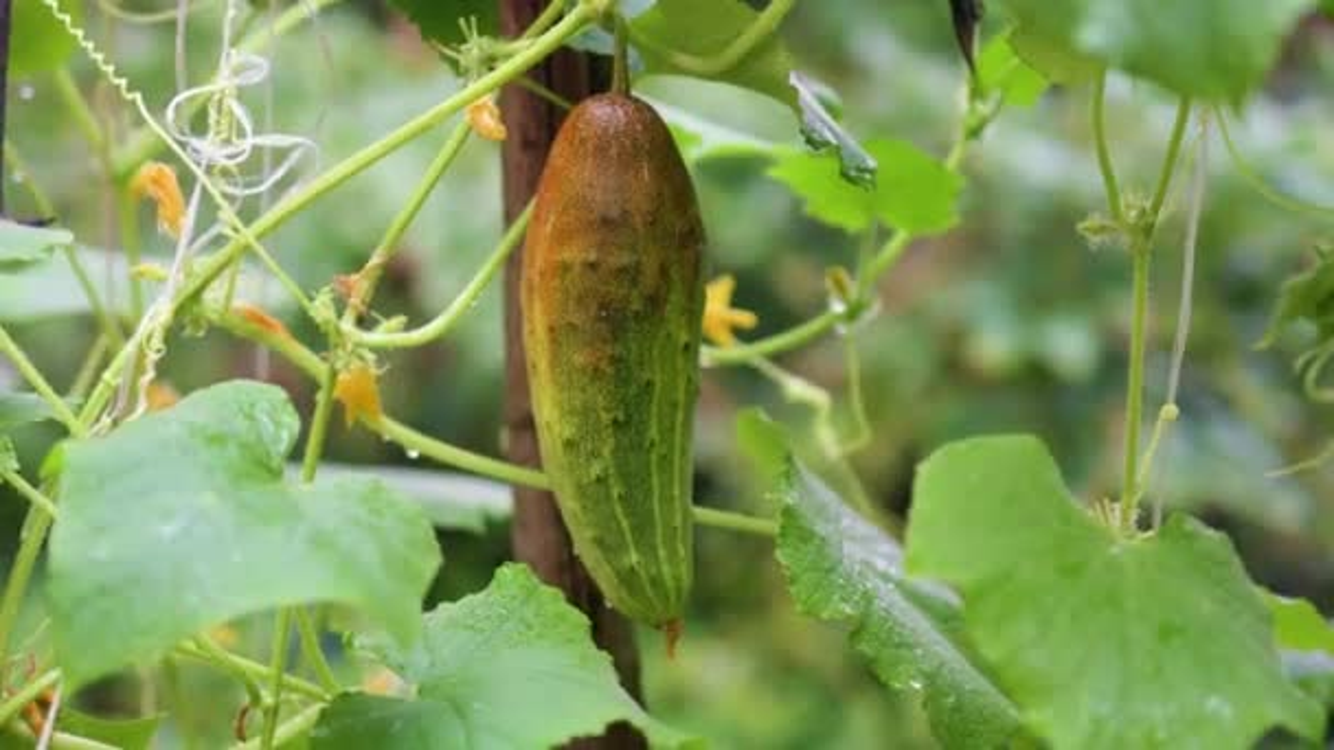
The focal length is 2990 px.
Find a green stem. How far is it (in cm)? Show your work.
Position in the image: (1139, 321)
Opposite edges: (1122, 523), (1183, 97)
Size in the image = √((1183 - 1122)² + (523 - 97)²) = 430 px
Physical size ≈ 11.3 cm
Depth = focal length · physical size / size in the image = 2990 · 11.3 / 430 = 78.6 cm
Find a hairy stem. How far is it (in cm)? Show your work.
Position in the image: (402, 224)
Opposite edges: (343, 321), (466, 123)
Size in the image = √((466 - 343)² + (321 - 123)²) = 233 px
Physical size ≈ 6.3 cm
Depth = focal length · physical size / size in the image = 2990 · 6.3 / 233 = 80.8 cm
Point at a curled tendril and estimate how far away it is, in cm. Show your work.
Position in the image: (233, 130)
Opposite edges: (207, 84), (268, 189)
Size in the image = √((268 - 207)² + (189 - 84)²) = 121 px
Physical size ≈ 3.5 cm
Depth = focal length · physical size / size in the image = 2990 · 3.5 / 121 = 86.5 cm
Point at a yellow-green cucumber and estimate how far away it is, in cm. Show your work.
Position in the image: (619, 349)
Opposite edges: (606, 95), (632, 617)
Size in the image = √((632 - 606)² + (617 - 95)²) = 523 px
Physical size ≈ 14.0 cm
Depth = focal length · physical size / size in the image = 2990 · 14.0 / 523 = 80.0 cm
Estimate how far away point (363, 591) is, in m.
0.661
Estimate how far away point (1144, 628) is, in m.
0.710
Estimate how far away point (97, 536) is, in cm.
66.1
